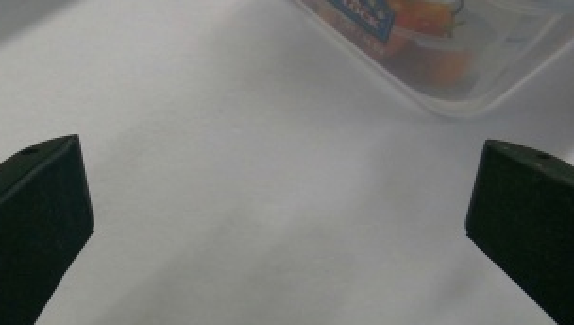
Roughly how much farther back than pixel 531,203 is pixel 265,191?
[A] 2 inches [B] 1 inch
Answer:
A
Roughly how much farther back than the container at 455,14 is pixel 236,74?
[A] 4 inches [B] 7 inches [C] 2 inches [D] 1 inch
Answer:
C
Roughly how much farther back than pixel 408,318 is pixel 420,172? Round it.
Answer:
1 inch.
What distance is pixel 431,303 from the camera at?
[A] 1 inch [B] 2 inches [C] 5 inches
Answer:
C
